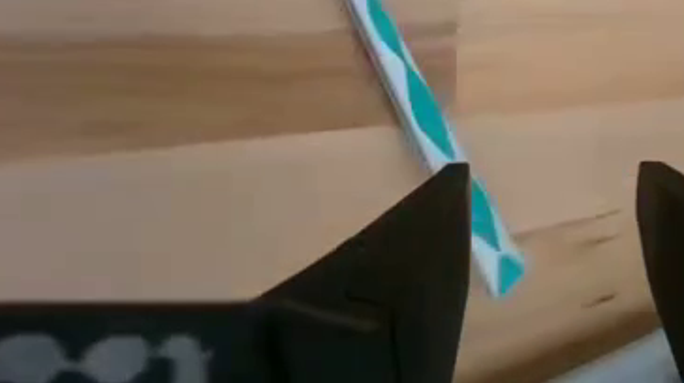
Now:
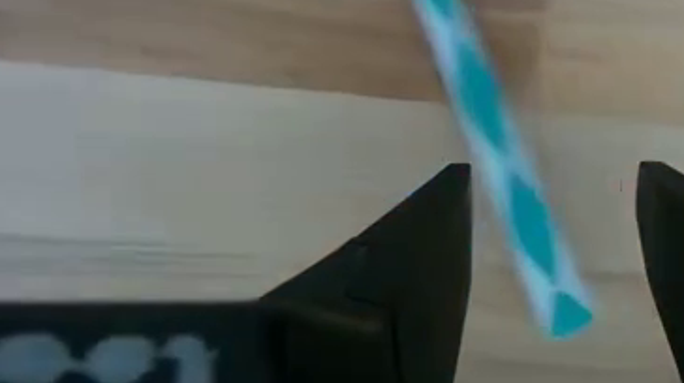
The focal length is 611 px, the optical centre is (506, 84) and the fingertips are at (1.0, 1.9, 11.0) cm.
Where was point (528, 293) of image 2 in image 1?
[478, 263]
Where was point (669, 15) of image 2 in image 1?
[540, 26]
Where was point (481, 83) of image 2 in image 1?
[426, 98]
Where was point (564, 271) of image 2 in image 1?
[503, 239]
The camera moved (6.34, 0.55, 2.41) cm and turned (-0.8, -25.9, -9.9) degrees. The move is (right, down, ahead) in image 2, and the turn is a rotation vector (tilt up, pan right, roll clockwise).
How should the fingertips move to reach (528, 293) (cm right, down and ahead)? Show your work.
Same point in image 1: (478, 263)
Lens distortion: small
Corrected for the turn = (478, 263) rotated by (0.8, 25.9, 9.9) degrees = (733, 284)
Shift in x = 733 - 528 = 205 px
Pixels from centre = 733 - 506 = 227 px
Depth = (focal length · move right - pixels from centre · move ahead) / shift = (611 · 6.34 - 227 · 2.41) / 205 = (3873.74 - 547.07) / 205 = 3326.67 / 205 = 16.2 cm
Right of the camera = (x - centre x) · depth / focal length = (528 - 506) · 16.2 / 611 = 0.6 cm
Down from the camera = (y - centre y) · depth / focal length = (293 - 84) · 16.2 / 611 = 5.5 cm
From the fingertips = (right, down, depth) - fingertips = (0.6, 5.5, 16.2) - (1.0, 1.9, 11.0) = (-0.4, 3.6, 5.2) cm
Would the fingertips close on that exact spot? no
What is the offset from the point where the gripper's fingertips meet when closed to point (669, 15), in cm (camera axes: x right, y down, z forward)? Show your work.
Same point in image 1: (540, 26)
Lens distortion: small
Corrected for the turn = (540, 26) rotated by (0.8, 25.9, 9.9) degrees = (857, 42)
Shift in x = 857 - 669 = 188 px
Pixels from centre = 857 - 506 = 351 px
Depth = (focal length · move right - pixels from centre · move ahead) / shift = (611 · 6.34 - 351 · 2.41) / 188 = (3873.74 - 845.91) / 188 = 3027.83 / 188 = 16.1 cm
Right of the camera = (x - centre x) · depth / focal length = (669 - 506) · 16.1 / 611 = 4.3 cm
Down from the camera = (y - centre y) · depth / focal length = (15 - 84) · 16.1 / 611 = -1.8 cm
From the fingertips = (right, down, depth) - fingertips = (4.3, -1.8, 16.1) - (1.0, 1.9, 11.0) = (3.3, -3.7, 5.1) cm
Would the fingertips close on that exact spot? no
